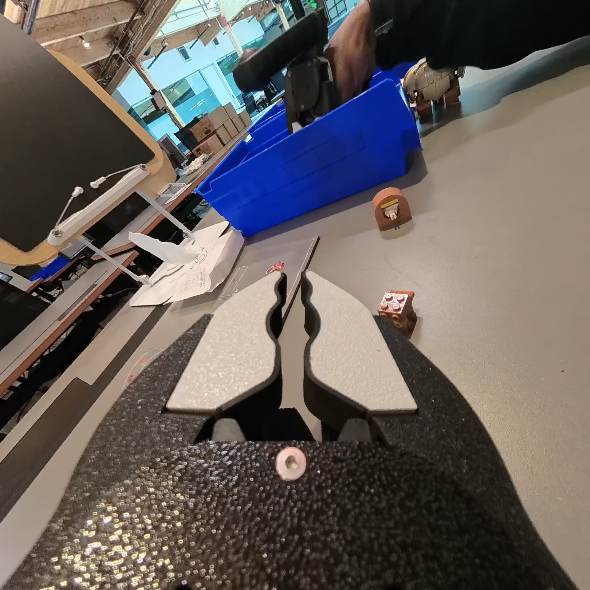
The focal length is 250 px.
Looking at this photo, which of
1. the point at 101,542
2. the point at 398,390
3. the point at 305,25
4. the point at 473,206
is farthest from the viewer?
the point at 305,25

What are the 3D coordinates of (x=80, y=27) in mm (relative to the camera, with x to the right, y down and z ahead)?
(-3675, -4599, 4251)

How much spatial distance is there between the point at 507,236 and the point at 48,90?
68.1cm

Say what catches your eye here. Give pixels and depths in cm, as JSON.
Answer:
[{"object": "grey table", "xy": [478, 287], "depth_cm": 16.8}, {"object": "brown studded block", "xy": [396, 308], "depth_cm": 16.0}, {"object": "dark flat board", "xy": [277, 255], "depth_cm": 32.9}]

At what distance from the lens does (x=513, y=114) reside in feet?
0.905

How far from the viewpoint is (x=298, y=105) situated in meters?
0.327

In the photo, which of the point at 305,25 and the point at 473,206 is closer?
the point at 473,206

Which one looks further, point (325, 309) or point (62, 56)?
point (62, 56)

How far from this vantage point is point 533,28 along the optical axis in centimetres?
25.3

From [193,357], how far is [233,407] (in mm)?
23

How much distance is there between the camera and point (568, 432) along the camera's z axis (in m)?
0.106

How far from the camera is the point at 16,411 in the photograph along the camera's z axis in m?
1.196

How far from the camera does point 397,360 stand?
76 mm

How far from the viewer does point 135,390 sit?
6.7 centimetres

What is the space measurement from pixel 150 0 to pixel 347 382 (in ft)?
25.406

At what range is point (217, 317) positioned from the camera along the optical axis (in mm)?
93

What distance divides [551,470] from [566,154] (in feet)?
0.801

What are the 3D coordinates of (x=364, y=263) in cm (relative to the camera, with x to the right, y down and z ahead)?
(6.7, -3.0, 23.8)
